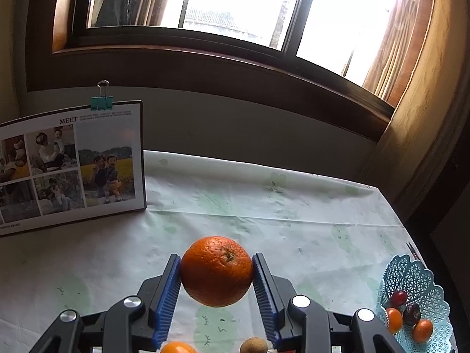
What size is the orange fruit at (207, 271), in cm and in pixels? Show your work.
Physical size ~ 3.7 cm
Opposite edges: (180, 271), (252, 271)
Apparent size = 252 - 180 = 72 px
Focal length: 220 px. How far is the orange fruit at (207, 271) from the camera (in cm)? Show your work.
Distance from the camera = focal length * physical size / apparent size = 220 * 3.7 / 72 = 11.3 cm
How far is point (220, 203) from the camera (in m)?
0.329
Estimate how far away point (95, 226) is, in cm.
25.2
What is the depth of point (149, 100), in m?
0.545
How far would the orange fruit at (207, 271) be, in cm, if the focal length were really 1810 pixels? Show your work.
Distance from the camera = focal length * physical size / apparent size = 1810 * 3.7 / 72 = 93.0 cm
